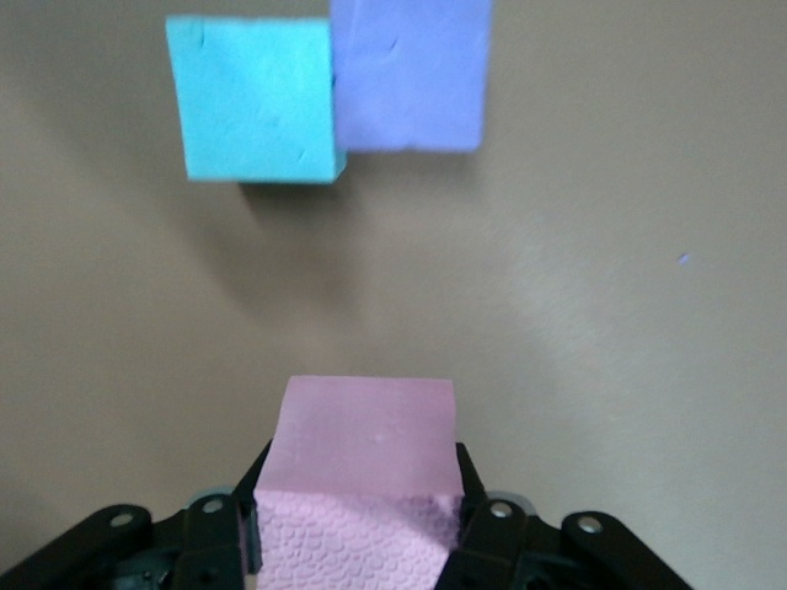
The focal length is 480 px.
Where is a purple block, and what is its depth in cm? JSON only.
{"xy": [411, 58], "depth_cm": 18.1}
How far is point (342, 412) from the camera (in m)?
0.162
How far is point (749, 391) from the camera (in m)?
0.305
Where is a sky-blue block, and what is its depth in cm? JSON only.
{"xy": [252, 79], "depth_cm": 18.3}
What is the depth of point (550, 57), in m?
0.233
